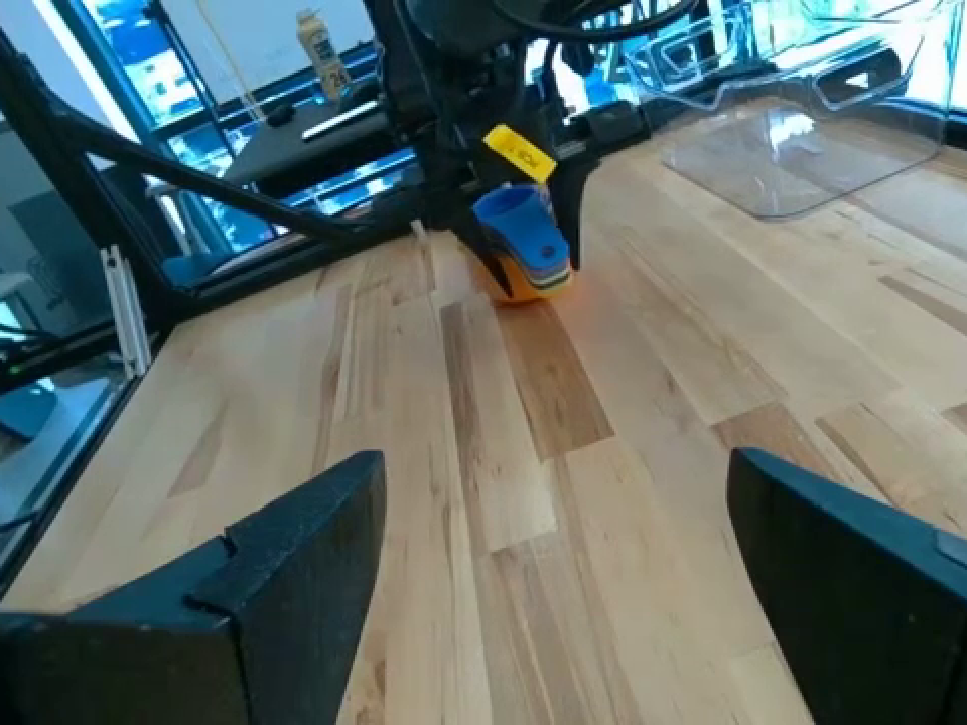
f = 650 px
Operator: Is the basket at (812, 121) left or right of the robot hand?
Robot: Right.
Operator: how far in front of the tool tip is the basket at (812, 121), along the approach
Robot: Approx. 392 millimeters.
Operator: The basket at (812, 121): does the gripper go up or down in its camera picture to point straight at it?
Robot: Up.
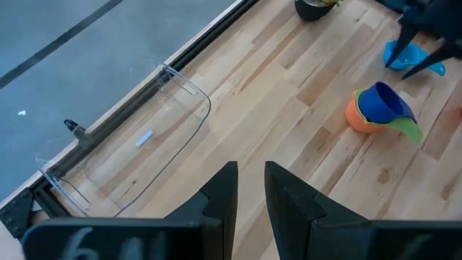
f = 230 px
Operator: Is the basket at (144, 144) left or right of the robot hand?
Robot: Left.
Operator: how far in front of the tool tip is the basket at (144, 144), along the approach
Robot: Approx. 337 millimeters.
